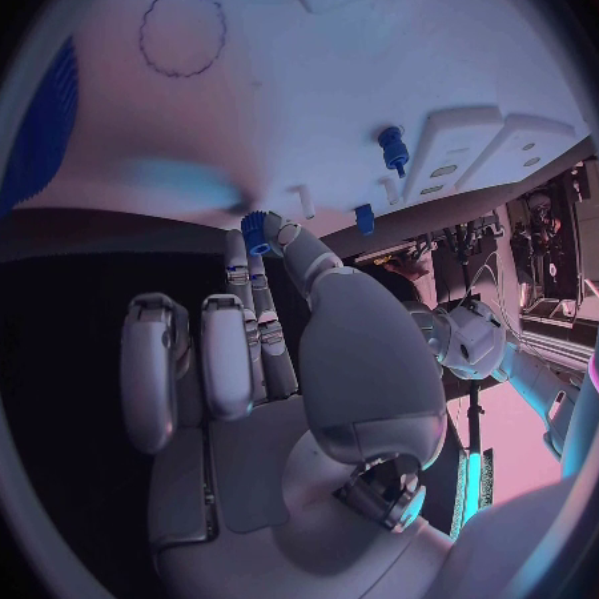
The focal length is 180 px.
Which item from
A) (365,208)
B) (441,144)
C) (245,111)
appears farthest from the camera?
(365,208)

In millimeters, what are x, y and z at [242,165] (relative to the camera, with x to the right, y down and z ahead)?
(-29, -55, 80)

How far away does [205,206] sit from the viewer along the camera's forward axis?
0.339ft

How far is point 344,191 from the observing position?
0.14m

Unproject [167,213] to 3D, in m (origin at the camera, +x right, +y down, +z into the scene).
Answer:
(-0.086, -0.044, 0.092)

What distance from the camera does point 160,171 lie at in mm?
59

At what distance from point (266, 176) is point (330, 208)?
9.0cm

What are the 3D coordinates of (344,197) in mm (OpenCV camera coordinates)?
(40, -74, 149)

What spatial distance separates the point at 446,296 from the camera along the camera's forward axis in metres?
1.09

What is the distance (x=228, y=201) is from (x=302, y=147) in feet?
0.19

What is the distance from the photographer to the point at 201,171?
72 millimetres

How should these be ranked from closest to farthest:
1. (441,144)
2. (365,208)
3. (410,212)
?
(441,144) < (365,208) < (410,212)

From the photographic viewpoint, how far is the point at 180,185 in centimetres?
7.5

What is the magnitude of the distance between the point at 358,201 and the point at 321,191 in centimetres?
5.6

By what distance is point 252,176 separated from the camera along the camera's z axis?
9.0 centimetres

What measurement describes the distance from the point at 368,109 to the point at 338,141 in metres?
0.02

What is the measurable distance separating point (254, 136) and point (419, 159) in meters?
0.11

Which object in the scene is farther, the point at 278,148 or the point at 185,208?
the point at 185,208

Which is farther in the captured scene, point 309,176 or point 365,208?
point 365,208

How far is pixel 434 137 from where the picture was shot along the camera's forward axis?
0.218 feet

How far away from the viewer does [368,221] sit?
0.575 ft

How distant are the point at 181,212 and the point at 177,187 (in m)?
0.03

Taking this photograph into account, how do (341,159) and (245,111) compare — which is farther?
(341,159)
